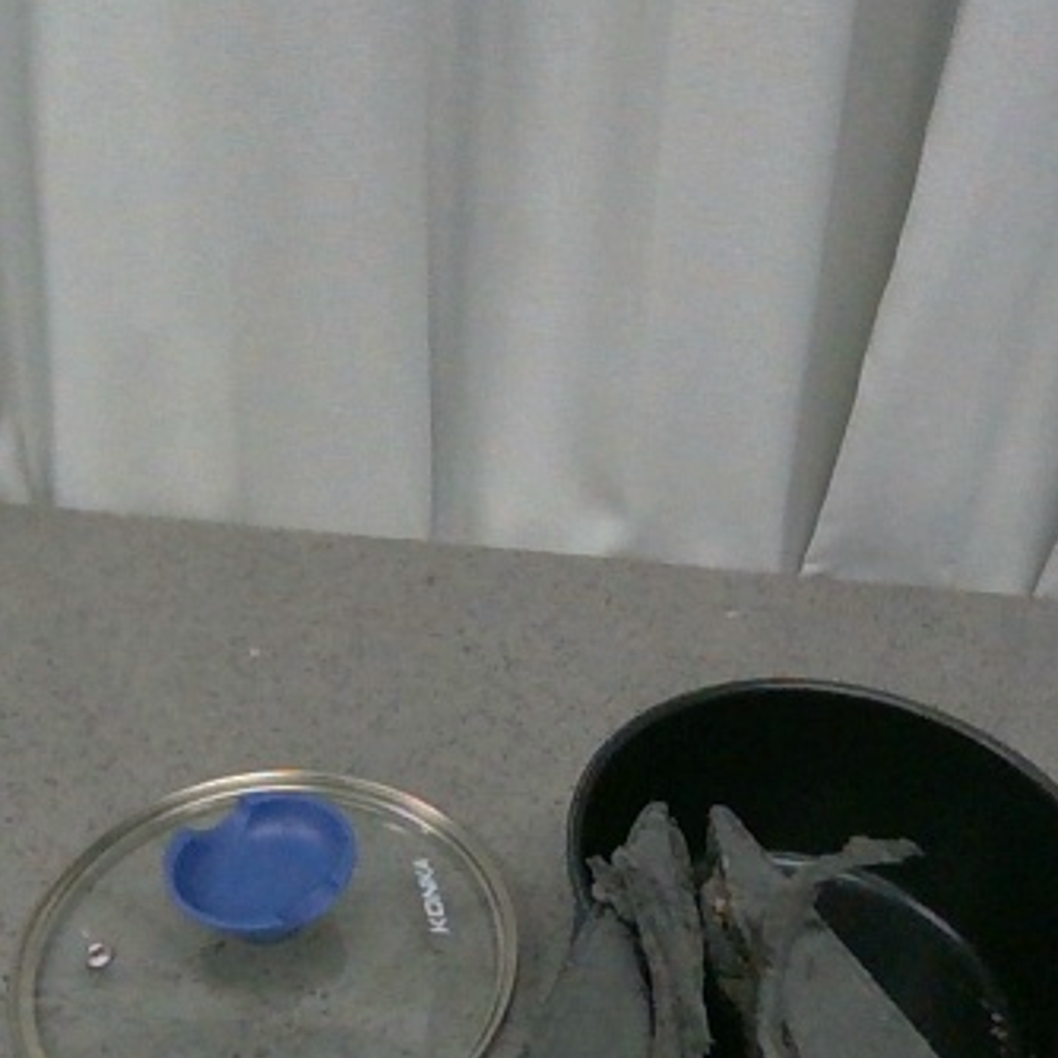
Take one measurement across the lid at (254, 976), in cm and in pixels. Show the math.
Actual size ≈ 17.0 cm
Opposite edges: (13, 1011), (514, 939)
Size in the image = √((514 − 13)² + (1011 − 939)²) = 506 px
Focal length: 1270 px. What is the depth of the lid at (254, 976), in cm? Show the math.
Depth = focal length × actual size / size in the image = 1270 × 17.0 / 506 = 42.7 cm
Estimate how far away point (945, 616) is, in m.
0.67
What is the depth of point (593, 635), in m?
0.63
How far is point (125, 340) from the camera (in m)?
0.63
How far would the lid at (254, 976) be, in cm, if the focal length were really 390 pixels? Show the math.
Depth = focal length × actual size / size in the image = 390 × 17.0 / 506 = 13.1 cm
